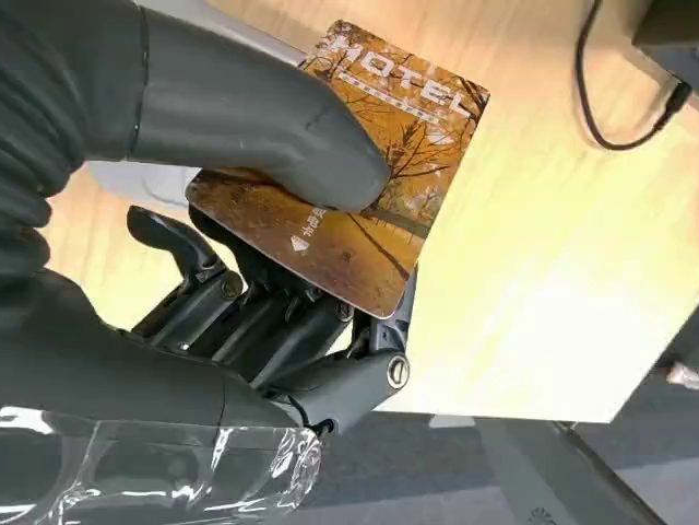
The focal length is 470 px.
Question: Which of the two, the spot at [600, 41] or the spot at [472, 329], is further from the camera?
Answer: The spot at [472, 329].

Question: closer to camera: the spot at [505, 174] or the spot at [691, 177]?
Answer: The spot at [505, 174].

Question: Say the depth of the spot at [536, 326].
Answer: 370 millimeters.

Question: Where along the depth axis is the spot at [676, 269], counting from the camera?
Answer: 407 millimeters.

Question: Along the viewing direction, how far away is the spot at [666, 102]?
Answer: 311 millimeters.

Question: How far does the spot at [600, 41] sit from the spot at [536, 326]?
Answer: 207 millimeters.

